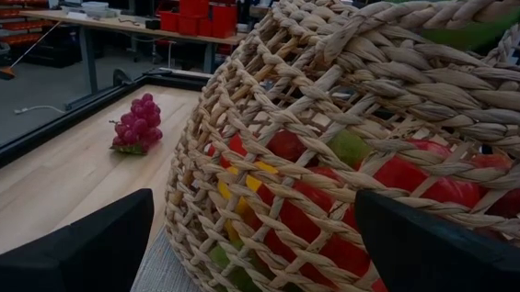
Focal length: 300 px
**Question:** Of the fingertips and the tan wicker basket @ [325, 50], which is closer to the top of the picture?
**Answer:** the tan wicker basket @ [325, 50]

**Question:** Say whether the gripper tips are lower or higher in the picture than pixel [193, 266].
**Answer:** higher

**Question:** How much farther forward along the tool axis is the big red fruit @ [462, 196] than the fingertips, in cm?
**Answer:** 1.6 centimetres

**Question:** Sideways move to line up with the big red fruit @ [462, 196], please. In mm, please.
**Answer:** right 88 millimetres

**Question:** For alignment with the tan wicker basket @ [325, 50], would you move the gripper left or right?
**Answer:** right

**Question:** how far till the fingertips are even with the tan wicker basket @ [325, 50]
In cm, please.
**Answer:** 5.5 centimetres

